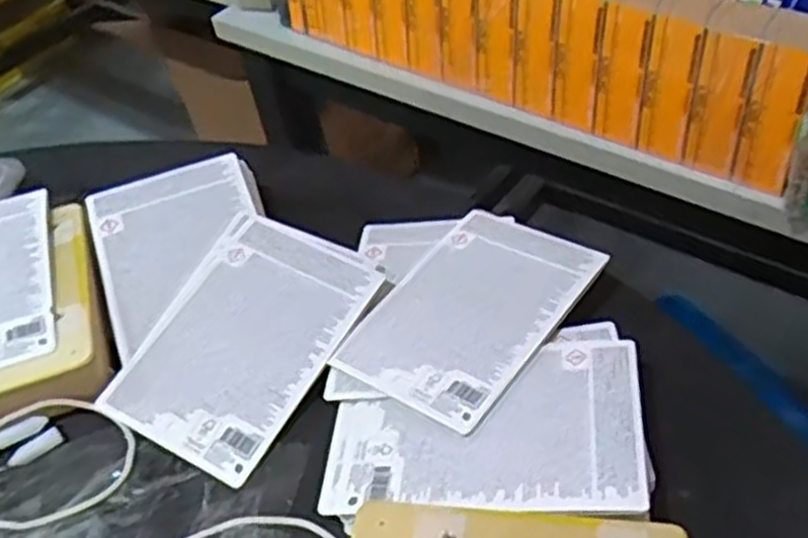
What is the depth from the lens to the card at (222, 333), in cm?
54.1
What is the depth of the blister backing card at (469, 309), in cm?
54.0
